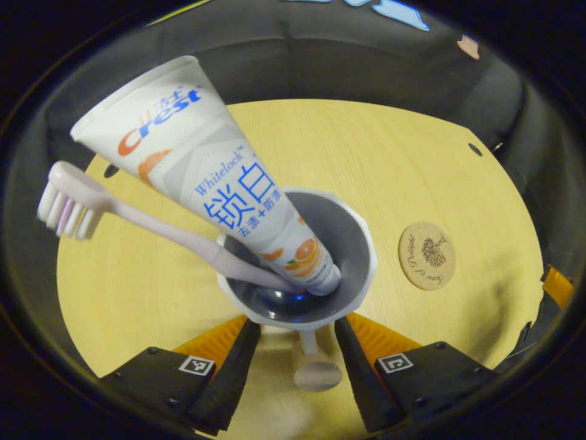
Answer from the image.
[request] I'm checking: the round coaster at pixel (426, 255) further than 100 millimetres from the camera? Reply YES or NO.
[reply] YES.
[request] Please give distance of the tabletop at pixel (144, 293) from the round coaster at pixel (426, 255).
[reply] 337 millimetres.
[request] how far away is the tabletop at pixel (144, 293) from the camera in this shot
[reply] 162 millimetres.
